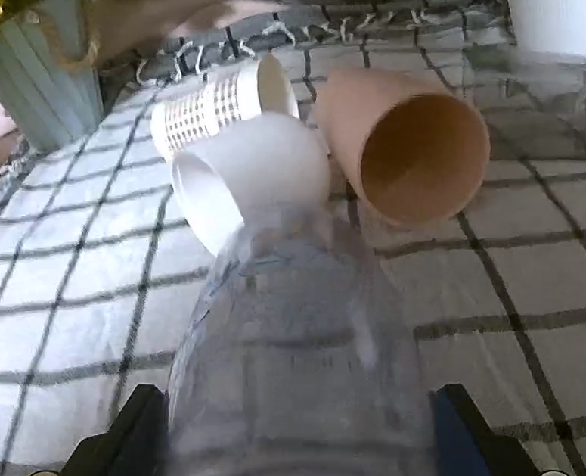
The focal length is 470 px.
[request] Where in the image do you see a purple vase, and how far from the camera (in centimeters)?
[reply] I can't spot any purple vase.
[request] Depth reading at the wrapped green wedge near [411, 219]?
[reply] I don't see the wrapped green wedge anywhere in the frame.
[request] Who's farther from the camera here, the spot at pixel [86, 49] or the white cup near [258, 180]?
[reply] the spot at pixel [86, 49]
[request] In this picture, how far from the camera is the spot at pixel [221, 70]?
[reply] approx. 51.5cm
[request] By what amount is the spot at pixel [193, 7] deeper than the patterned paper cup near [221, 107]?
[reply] approx. 25.9cm
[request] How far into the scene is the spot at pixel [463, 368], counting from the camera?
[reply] approx. 16.6cm
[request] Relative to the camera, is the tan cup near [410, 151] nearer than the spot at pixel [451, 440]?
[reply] nope
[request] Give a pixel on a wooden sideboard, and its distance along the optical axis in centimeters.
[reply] There isn't a wooden sideboard in this view.
